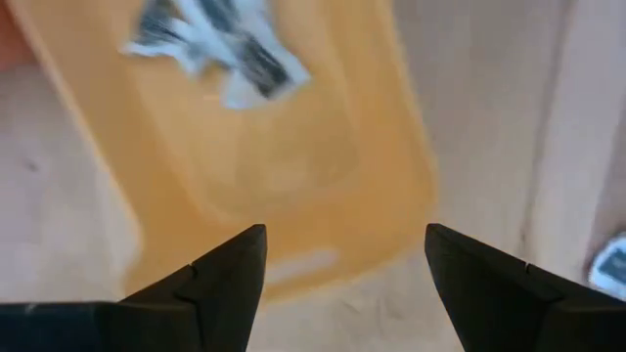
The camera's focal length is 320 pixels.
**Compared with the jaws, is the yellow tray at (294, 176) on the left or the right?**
I'd say left.

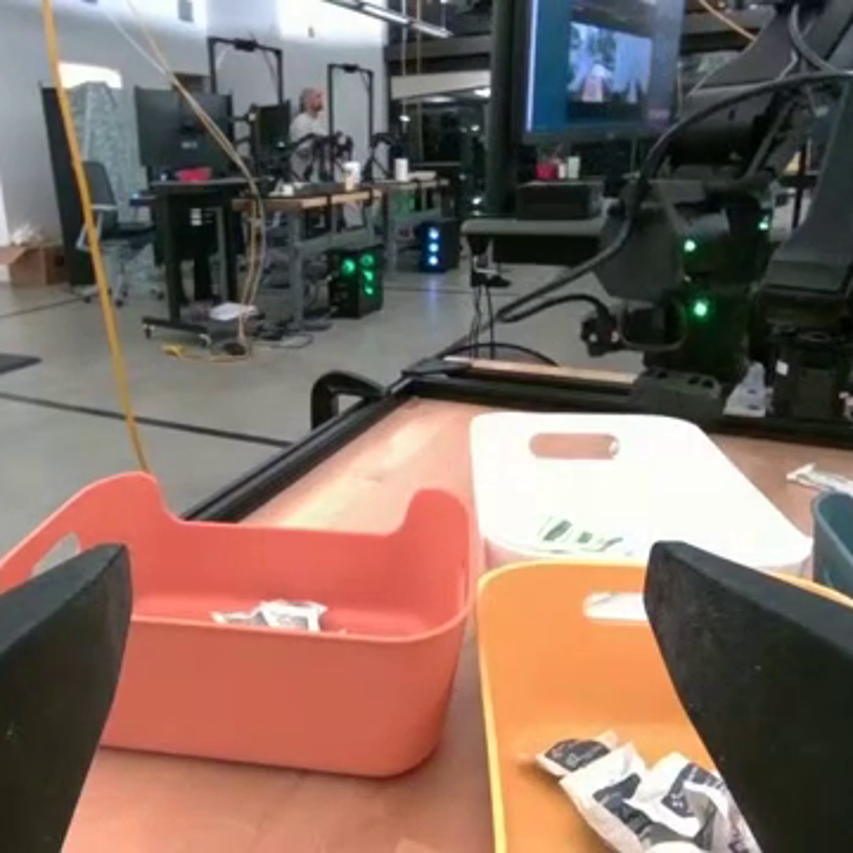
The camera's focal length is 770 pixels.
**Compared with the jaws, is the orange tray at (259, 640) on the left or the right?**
I'd say left.

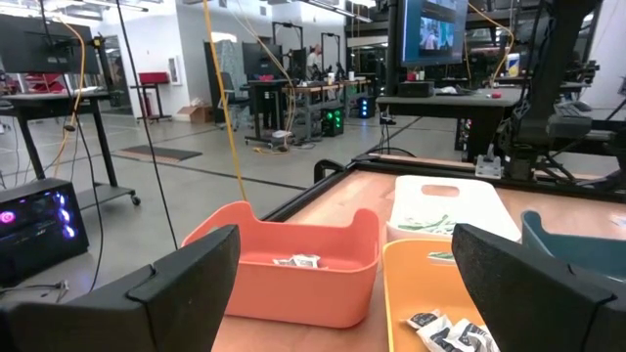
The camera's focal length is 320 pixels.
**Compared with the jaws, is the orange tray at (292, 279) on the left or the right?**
I'd say left.

